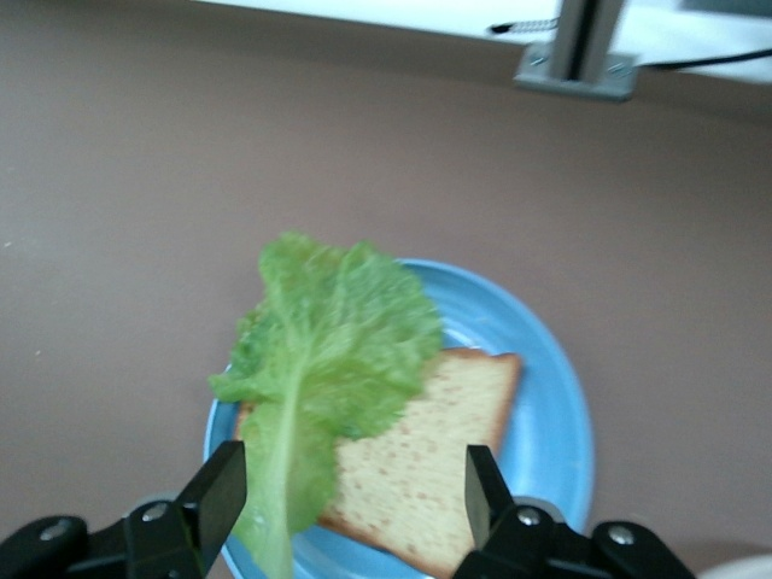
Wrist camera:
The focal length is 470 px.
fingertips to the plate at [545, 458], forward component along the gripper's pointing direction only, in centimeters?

That'd be 6.7 centimeters.

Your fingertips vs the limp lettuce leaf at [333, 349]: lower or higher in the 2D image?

The fingertips are lower in the 2D image.

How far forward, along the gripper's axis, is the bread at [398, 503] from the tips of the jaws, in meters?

0.059 meters along the approach axis.

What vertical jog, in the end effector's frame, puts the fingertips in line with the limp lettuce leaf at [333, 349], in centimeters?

Move 2.2 centimeters up.

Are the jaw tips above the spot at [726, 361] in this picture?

No.

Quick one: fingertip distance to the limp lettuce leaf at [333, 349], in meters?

About 0.082 meters.

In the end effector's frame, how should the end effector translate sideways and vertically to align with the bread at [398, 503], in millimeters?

You'd move 16 millimeters right and 52 millimeters down.

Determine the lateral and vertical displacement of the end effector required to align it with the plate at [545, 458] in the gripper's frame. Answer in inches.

You'd move 3.6 inches right and 1.3 inches down.

